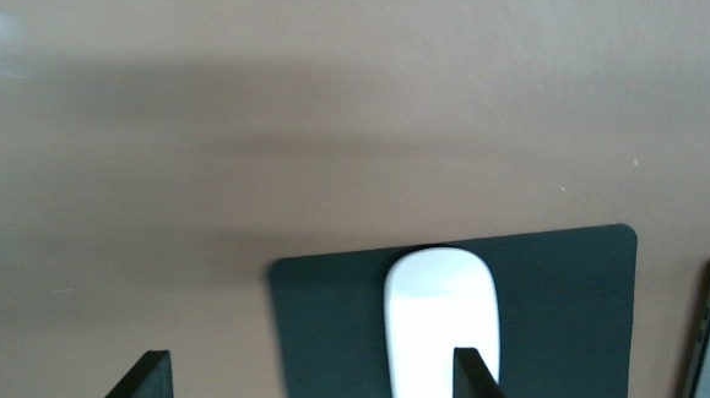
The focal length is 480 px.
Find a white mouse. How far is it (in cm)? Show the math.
Location: (440, 292)
Edge pixels: (387, 339), (498, 333)
Apparent span = √((498 − 387)² + (339 − 333)²) = 111 px
Real span ≈ 6.2 cm
Depth = focal length × real span / apparent span = 480 × 6.2 / 111 = 26.8 cm
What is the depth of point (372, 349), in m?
0.28
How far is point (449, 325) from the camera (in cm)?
25.7
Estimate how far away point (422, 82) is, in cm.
23.8
